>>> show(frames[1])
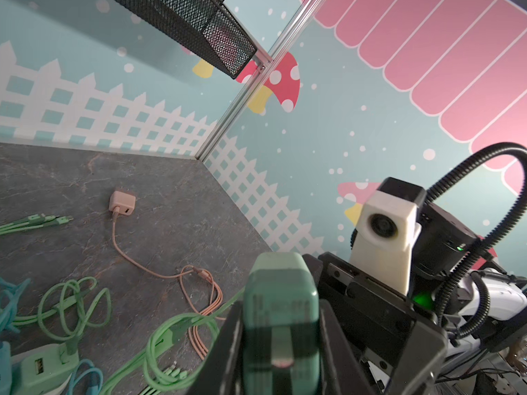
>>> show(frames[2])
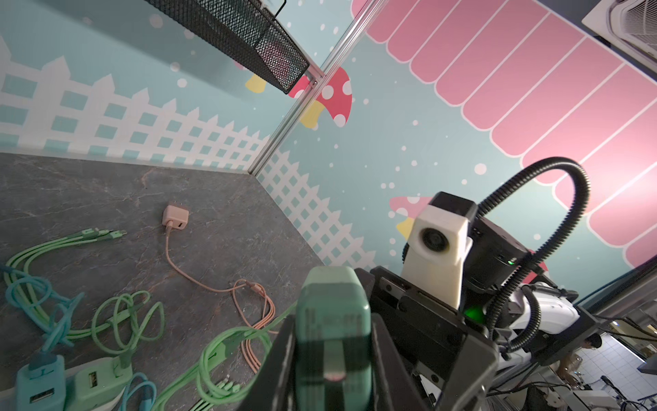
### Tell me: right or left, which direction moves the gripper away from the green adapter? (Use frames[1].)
right

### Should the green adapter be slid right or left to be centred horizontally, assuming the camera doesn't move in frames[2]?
right

